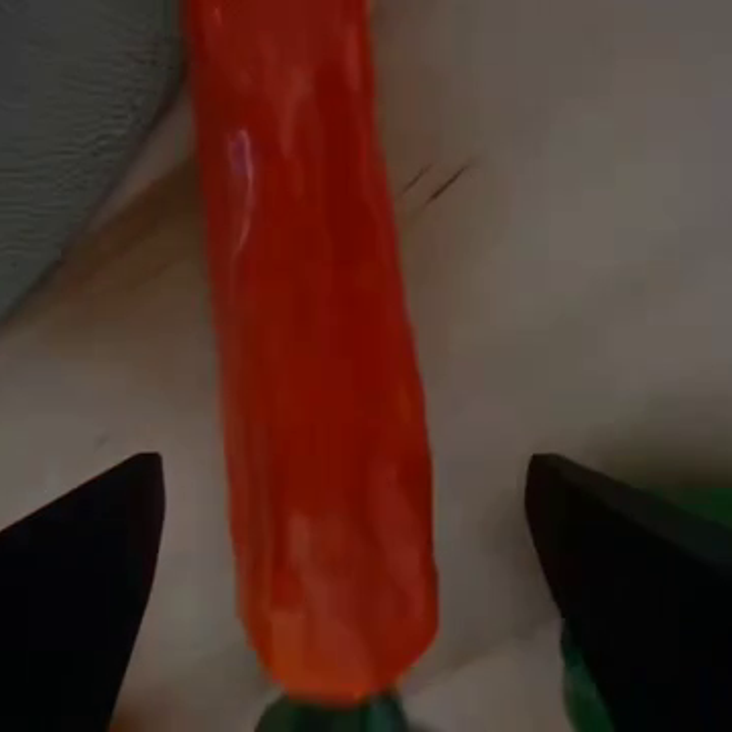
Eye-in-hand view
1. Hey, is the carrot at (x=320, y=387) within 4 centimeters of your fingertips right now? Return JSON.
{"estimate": true}
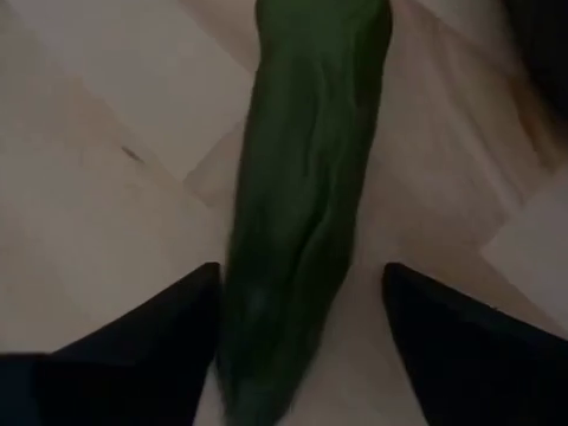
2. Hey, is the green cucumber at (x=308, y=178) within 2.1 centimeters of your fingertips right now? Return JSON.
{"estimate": false}
